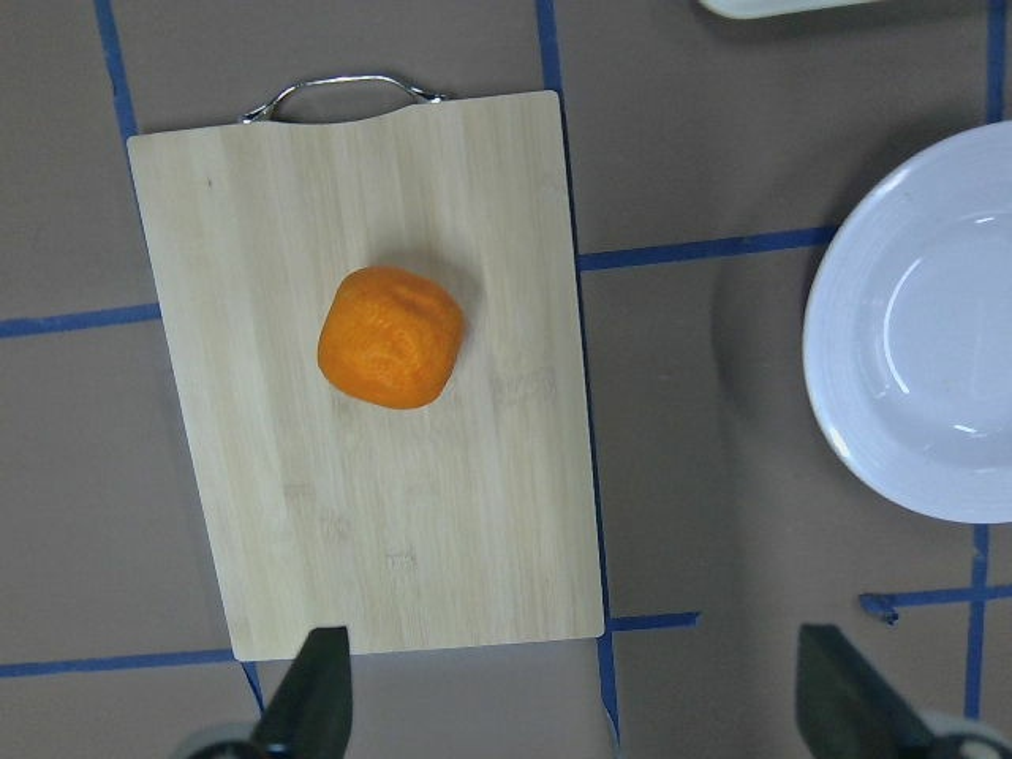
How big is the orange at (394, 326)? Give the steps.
Actual size ≈ 7.0 cm
Edges: (370, 402), (412, 274)
Apparent size = √((412 - 370)² + (402 - 274)²) = 135 px
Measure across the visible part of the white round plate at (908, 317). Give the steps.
Actual size ≈ 19.4 cm
Edges: (907, 162), (907, 506)
Apparent size = 506 - 162 = 344 px
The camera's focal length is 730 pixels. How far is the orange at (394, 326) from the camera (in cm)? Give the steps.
Depth = focal length · actual size / apparent size = 730 · 7.0 / 135 = 37.9 cm
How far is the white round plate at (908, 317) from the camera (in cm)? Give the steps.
Depth = focal length · actual size / apparent size = 730 · 19.4 / 344 = 41.2 cm
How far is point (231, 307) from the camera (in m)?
0.430
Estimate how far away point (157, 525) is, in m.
0.471
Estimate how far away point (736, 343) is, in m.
0.434
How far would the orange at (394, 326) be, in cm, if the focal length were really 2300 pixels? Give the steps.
Depth = focal length · actual size / apparent size = 2300 · 7.0 / 135 = 119.3 cm
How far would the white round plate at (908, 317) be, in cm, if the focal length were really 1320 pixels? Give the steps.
Depth = focal length · actual size / apparent size = 1320 · 19.4 / 344 = 74.4 cm
